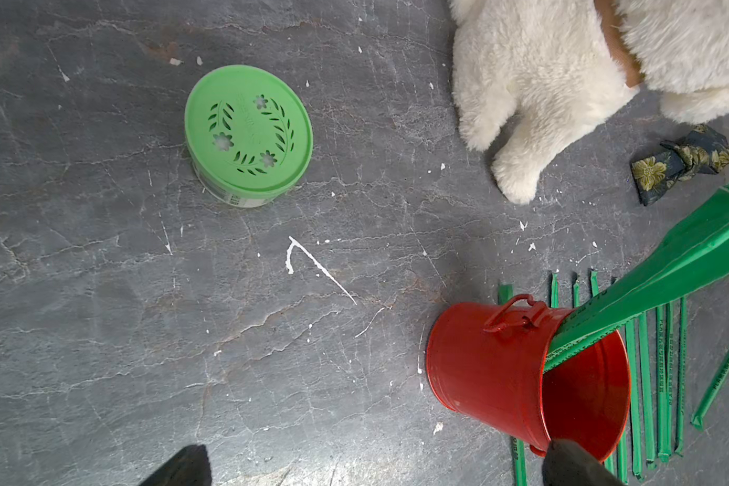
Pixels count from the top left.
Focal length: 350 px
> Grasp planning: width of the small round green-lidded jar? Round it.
A grasp on the small round green-lidded jar requires a jaw opening of about 3 inches.
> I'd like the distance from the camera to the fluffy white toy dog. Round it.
In this image, the depth of the fluffy white toy dog is roughly 8 inches.
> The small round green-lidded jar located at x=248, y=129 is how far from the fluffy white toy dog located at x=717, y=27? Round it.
The vector from the fluffy white toy dog located at x=717, y=27 to the small round green-lidded jar located at x=248, y=129 has a length of 11 inches.
